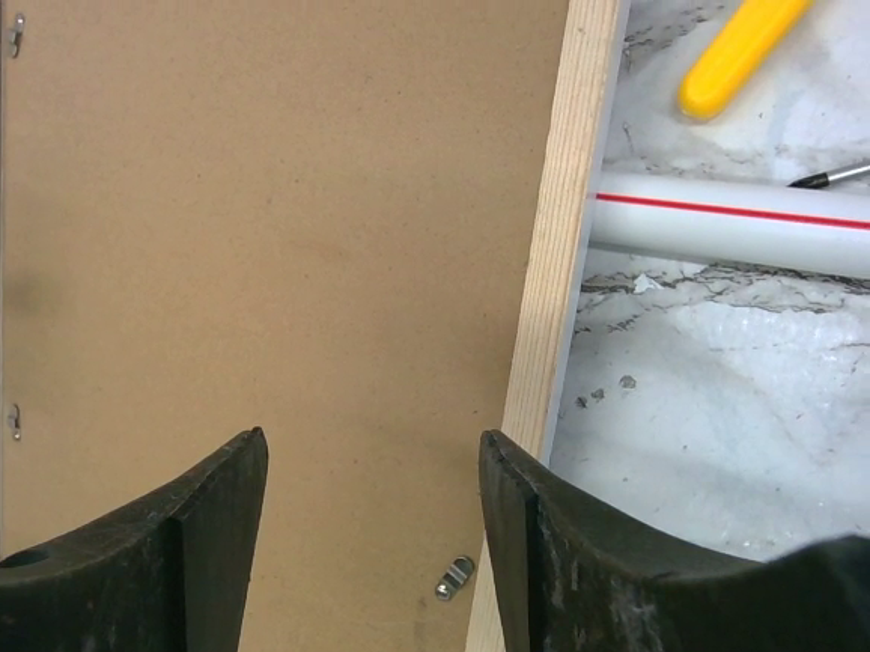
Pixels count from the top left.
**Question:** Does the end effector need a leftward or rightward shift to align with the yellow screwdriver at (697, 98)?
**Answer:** Right

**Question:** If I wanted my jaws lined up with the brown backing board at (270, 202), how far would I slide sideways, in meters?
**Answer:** 0.045 meters left

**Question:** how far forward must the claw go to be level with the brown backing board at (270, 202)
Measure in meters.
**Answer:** Around 0.132 meters

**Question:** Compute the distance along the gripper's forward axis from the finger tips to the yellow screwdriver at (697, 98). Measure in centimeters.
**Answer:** Around 12.1 centimeters

